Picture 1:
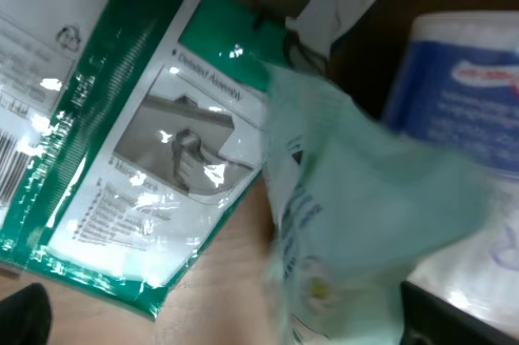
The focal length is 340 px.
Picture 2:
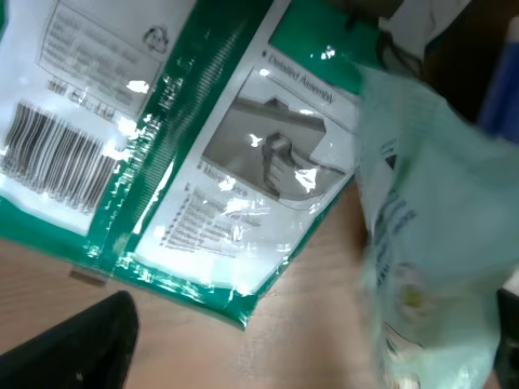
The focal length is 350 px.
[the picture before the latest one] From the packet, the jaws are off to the right as seen in the photo.
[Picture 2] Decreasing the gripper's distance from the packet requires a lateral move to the left.
